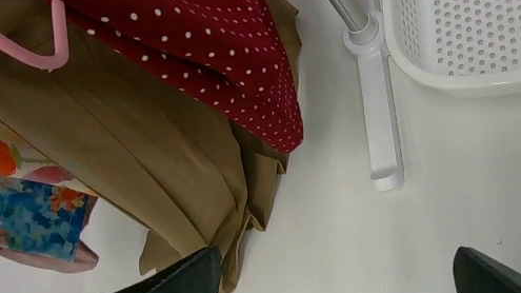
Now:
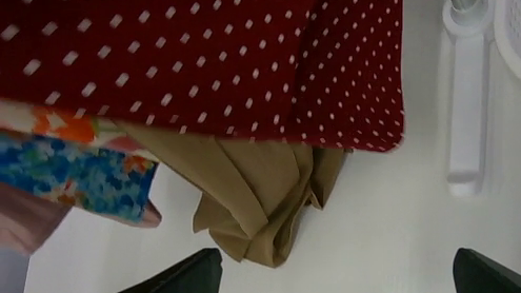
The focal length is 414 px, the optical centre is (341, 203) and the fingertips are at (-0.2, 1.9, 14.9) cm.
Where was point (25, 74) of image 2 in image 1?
out of view
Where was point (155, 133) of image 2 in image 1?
[81, 162]
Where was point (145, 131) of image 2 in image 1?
[71, 159]
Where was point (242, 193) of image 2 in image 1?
[179, 220]
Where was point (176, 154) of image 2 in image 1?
[105, 182]
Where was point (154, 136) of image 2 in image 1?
[80, 164]
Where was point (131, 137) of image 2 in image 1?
[57, 167]
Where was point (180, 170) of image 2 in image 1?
[108, 196]
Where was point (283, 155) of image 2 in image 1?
[215, 180]
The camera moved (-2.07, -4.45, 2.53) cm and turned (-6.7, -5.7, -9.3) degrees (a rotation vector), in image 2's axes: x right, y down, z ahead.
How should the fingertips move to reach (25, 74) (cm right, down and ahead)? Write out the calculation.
In image 1: out of view, so can't triangulate
Estimated depth: about 14.6 cm
Right of the camera: about -11.3 cm
Down from the camera: about -4.6 cm
From the fingertips = (right, down, depth) - fingertips = (-11.3, -4.6, 14.6) - (-0.2, 1.9, 14.9) = (-11.1, -6.5, -0.3) cm
Is that point where the fingertips would close? no
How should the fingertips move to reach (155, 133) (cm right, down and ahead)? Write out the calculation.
In image 1: (81, 162)
Lens distortion: small
Without the rotation = (81, 162) rotated by (6.7, 5.7, 9.3) degrees = (143, 79)
Disparity in y = 79 - 133 = -54 px
Pixels from centre = 79 - 203 = -124 px
Depth = (focal length * move down - pixels from centre * move ahead) / disparity = (414 * (-4.45) - (-124) * 2.53) / (-54) = (-1842.3 - (-313.72)) / (-54) = -1528.58 / (-54) = 28.3 cm
Right of the camera = (x - centre x) * depth / focal length = (155 - 341) * 28.3 / 414 = -12.7 cm
Down from the camera = (y - centre y) * depth / focal length = (133 - 203) * 28.3 / 414 = -4.8 cm
From the fingertips = (right, down, depth) - fingertips = (-12.7, -4.8, 28.3) - (-0.2, 1.9, 14.9) = (-12.5, -6.7, 13.4) cm
Is that point where the fingertips would close? no
